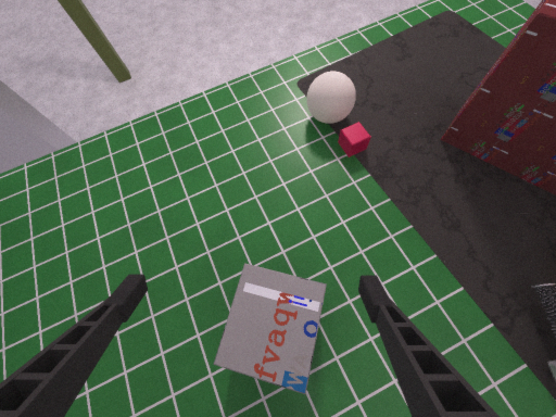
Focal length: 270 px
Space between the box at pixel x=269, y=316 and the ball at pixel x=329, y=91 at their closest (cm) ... 18.8
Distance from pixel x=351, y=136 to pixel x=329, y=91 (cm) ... 5.3
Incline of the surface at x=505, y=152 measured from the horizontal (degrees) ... 90
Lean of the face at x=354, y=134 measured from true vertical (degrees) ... 90
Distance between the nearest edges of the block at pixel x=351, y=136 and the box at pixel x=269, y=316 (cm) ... 15.8
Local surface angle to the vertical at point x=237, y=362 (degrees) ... 90
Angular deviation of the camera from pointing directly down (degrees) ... 24
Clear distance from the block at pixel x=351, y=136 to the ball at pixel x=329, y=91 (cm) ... 1.4
